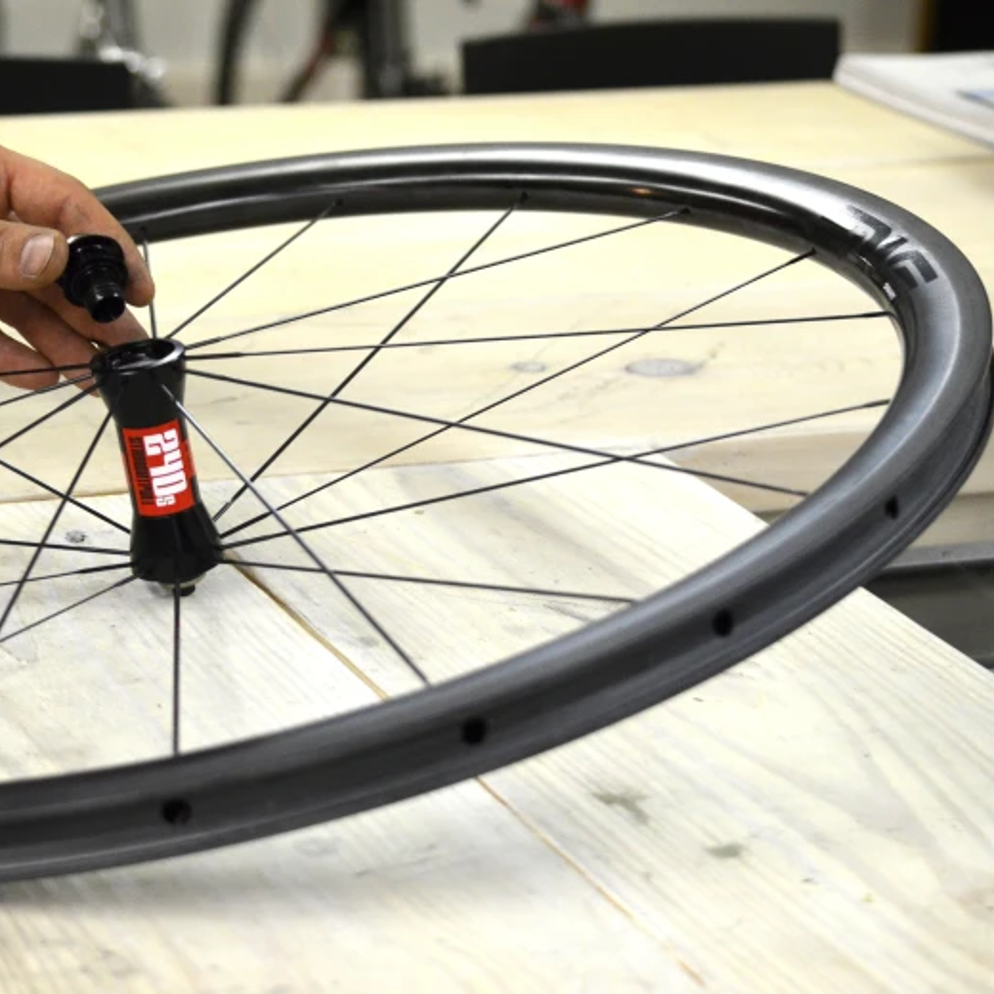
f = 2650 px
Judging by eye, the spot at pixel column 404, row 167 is 113.1 centimetres from the camera.
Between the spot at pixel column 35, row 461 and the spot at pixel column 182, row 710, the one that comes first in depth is the spot at pixel column 182, row 710.
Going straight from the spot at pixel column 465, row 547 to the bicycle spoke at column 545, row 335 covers 11.6 centimetres.
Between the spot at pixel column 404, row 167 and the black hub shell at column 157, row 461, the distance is 24.1 centimetres.
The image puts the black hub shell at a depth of 94.8 centimetres.
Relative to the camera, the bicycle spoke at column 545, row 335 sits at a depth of 108.3 centimetres.
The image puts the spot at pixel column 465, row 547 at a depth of 101.3 centimetres.
